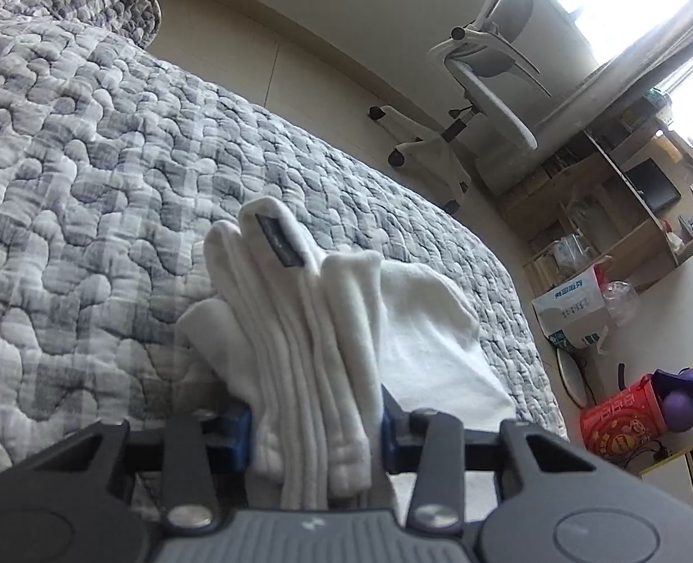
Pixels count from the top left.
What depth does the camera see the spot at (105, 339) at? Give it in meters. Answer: Close to 0.138 m.
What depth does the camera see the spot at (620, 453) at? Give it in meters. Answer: Close to 1.314 m.
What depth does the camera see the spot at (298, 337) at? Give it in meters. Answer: Close to 0.126 m.
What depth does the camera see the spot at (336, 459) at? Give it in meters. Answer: Close to 0.105 m.
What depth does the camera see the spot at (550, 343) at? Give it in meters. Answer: Close to 1.706 m.
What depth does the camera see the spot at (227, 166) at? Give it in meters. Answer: Close to 0.240 m.
